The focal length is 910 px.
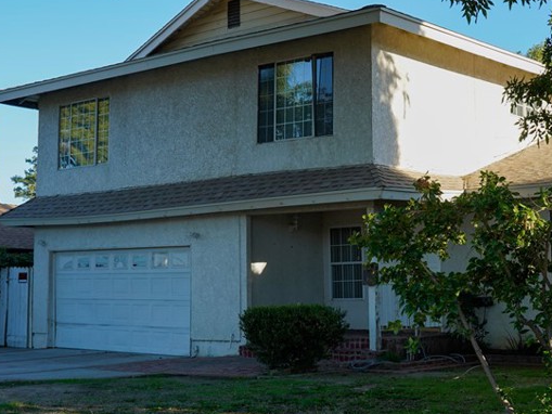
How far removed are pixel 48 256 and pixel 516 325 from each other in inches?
673

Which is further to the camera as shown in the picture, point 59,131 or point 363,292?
point 59,131

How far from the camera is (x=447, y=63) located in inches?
748

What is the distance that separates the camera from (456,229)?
789 centimetres

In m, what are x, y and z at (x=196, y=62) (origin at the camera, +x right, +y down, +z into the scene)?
(-1.76, -3.23, 20.23)

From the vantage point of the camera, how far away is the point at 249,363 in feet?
55.7

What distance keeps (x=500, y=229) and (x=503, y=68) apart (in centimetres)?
1388

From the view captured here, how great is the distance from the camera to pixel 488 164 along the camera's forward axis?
19.9 metres

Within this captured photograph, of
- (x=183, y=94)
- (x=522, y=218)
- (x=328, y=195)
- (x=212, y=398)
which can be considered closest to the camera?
(x=522, y=218)

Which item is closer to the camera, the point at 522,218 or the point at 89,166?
the point at 522,218

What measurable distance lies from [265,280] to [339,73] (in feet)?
14.6

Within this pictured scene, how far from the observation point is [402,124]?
17.7 meters

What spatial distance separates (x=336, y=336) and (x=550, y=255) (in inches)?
292

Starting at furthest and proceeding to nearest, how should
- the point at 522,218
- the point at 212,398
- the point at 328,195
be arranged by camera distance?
the point at 328,195 > the point at 212,398 > the point at 522,218

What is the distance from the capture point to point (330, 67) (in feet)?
58.5

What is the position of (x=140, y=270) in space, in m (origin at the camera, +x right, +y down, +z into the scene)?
(-3.08, 1.44, 20.84)

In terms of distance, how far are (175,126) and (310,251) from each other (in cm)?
434

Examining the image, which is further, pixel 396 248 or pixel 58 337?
pixel 58 337

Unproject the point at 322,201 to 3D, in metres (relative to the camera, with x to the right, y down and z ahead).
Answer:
(0.86, -0.11, 16.61)

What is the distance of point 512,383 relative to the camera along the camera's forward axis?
42.2ft

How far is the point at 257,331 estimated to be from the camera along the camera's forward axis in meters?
15.5

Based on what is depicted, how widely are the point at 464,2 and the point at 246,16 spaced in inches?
328

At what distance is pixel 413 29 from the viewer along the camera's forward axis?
679 inches
